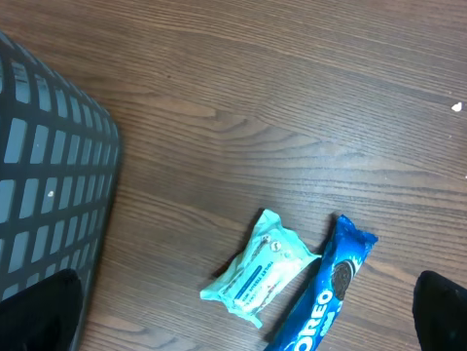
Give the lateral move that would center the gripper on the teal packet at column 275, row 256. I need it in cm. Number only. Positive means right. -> 3.6
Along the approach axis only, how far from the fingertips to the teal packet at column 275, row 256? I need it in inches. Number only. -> 8.3
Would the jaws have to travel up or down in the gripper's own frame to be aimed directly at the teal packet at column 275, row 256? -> down
